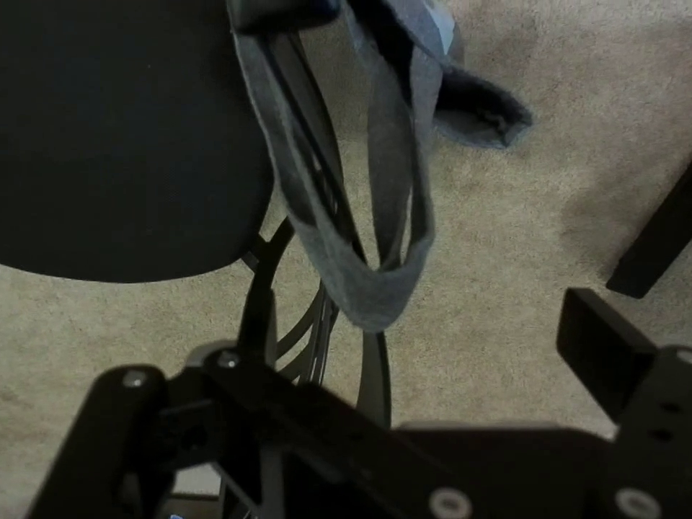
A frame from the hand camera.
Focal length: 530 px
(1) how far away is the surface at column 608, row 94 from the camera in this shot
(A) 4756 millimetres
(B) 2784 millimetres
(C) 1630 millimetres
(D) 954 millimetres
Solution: D
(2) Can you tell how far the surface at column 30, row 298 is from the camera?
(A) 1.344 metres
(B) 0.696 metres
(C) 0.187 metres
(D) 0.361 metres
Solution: A
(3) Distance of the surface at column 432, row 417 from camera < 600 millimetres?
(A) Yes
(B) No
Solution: B
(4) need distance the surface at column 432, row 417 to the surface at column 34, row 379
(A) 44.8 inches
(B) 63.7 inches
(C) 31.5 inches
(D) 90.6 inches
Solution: A
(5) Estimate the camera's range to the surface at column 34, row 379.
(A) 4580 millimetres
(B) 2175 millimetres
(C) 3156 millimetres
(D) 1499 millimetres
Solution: D
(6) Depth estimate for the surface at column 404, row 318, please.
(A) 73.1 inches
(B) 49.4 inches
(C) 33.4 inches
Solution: B
